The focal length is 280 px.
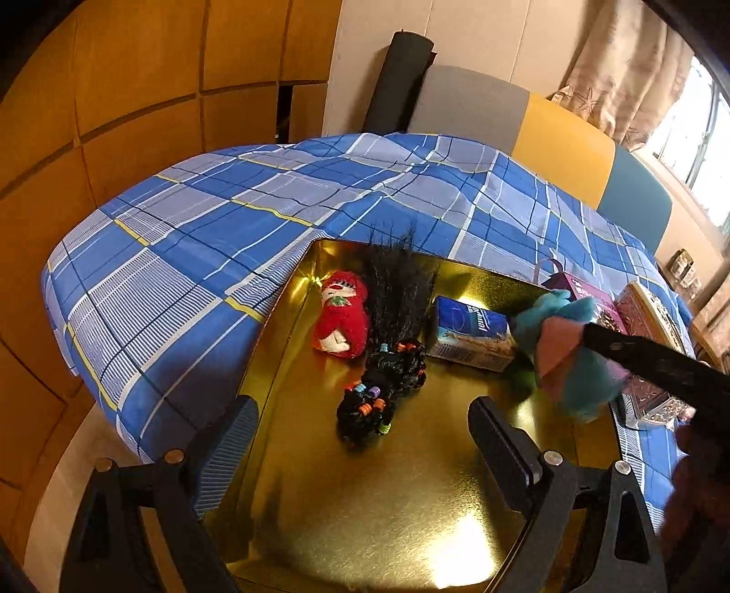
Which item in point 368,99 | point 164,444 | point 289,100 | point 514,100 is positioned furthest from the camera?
point 368,99

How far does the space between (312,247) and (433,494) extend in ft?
0.733

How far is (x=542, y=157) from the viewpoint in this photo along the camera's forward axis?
699mm

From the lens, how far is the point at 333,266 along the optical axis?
0.262 meters

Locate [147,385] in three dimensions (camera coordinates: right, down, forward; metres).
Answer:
(-0.177, 0.055, 0.175)

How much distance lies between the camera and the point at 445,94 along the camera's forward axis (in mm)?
727

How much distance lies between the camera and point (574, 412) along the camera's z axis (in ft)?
0.502

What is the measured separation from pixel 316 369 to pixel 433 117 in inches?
39.02

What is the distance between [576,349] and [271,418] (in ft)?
0.725

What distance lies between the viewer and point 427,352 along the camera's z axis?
22.7 cm

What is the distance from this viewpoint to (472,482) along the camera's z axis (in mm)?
165

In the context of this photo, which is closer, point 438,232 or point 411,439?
point 411,439

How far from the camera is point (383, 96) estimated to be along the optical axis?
853 millimetres

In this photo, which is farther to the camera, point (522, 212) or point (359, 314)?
point (522, 212)

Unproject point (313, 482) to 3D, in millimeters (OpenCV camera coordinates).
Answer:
(-31, 106, 157)

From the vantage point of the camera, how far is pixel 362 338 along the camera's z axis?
0.206 metres

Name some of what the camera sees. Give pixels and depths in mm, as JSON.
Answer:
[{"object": "bed", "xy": [219, 237], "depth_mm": 314}, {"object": "red soft doll", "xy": [342, 320], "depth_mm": 193}, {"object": "blue tissue pack", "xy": [469, 336], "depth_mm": 215}, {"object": "whole gold tray", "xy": [365, 501], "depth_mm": 153}]

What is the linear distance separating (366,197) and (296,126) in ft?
2.910
